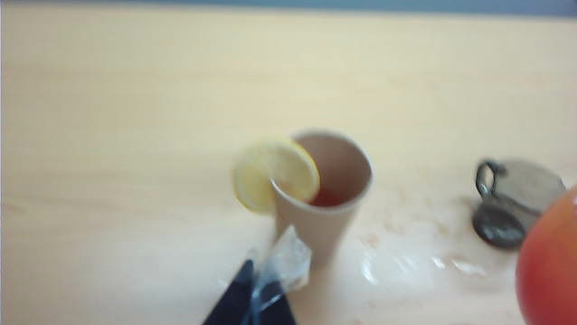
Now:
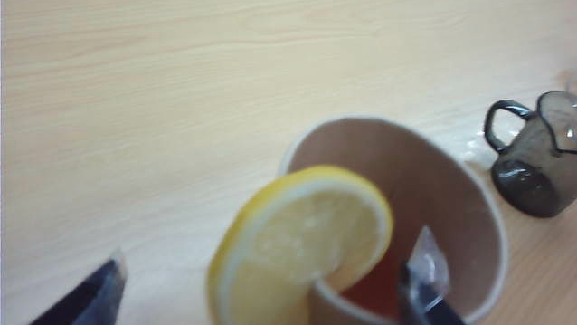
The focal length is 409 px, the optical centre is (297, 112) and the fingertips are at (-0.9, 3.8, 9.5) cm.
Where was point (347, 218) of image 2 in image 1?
[292, 162]
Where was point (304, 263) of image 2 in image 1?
[268, 172]
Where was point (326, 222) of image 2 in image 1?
[281, 160]
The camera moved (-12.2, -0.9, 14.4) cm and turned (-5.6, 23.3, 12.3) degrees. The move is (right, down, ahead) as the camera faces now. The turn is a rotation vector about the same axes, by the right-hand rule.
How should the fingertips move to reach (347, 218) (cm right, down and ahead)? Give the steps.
In image 1: (292, 162)
Lens distortion: small
With the camera's turn undone = (292, 162) rotated by (5.6, -23.3, -12.3) degrees = (125, 143)
Disparity in x = 125 - 347 = -222 px
Pixels from centre = 125 - 297 = -172 px
Depth = (focal length * move right - pixels from centre * move ahead) / disparity = (409 * (-12.2) - (-172) * 14.4) / (-222) = (-4989.8 - (-2476.8)) / (-222) = -2513 / (-222) = 11.3 cm
Right of the camera = (x - centre x) * depth / focal length = (347 - 297) * 11.3 / 409 = 1.4 cm
Down from the camera = (y - centre y) * depth / focal length = (218 - 112) * 11.3 / 409 = 2.9 cm
From the fingertips = (right, down, depth) - fingertips = (1.4, 2.9, 11.3) - (-0.9, 3.8, 9.5) = (2.3, -0.9, 1.8) cm
Is that point where the fingertips would close? no
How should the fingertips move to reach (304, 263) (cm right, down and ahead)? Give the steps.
In image 1: (268, 172)
Lens distortion: small
With the camera's turn undone = (268, 172) rotated by (5.6, -23.3, -12.3) degrees = (99, 160)
Disparity in x = 99 - 304 = -205 px
Pixels from centre = 99 - 297 = -198 px
Depth = (focal length * move right - pixels from centre * move ahead) / disparity = (409 * (-12.2) - (-198) * 14.4) / (-205) = (-4989.8 - (-2851.2)) / (-205) = -2138.6 / (-205) = 10.4 cm
Right of the camera = (x - centre x) * depth / focal length = (304 - 297) * 10.4 / 409 = 0.2 cm
Down from the camera = (y - centre y) * depth / focal length = (263 - 112) * 10.4 / 409 = 3.8 cm
From the fingertips = (right, down, depth) - fingertips = (0.2, 3.8, 10.4) - (-0.9, 3.8, 9.5) = (1.1, 0.0, 0.9) cm
Is that point where the fingertips would close? maybe
